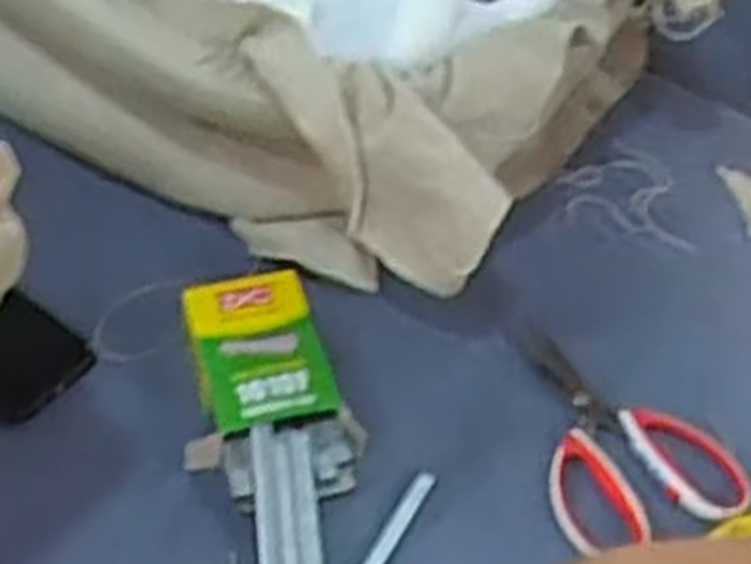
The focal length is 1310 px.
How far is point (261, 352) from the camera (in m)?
0.798
